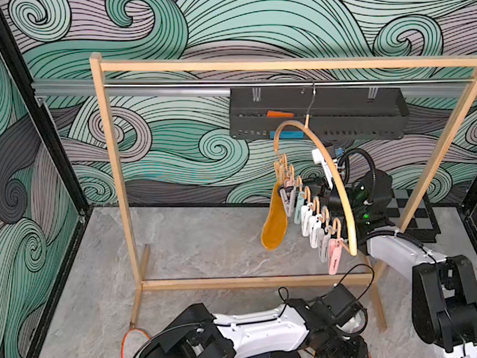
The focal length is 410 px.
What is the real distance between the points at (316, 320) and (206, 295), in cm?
41.6
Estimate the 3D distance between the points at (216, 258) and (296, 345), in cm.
49.6
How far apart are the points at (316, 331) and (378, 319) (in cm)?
36.7
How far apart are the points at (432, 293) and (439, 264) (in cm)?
6.1
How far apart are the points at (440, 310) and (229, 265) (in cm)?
59.9
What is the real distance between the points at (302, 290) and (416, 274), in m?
0.427
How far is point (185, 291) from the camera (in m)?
1.044
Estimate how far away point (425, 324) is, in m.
0.635
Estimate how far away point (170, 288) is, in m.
1.035
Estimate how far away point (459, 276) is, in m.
0.633
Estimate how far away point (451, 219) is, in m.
1.216
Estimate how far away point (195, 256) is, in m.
1.118
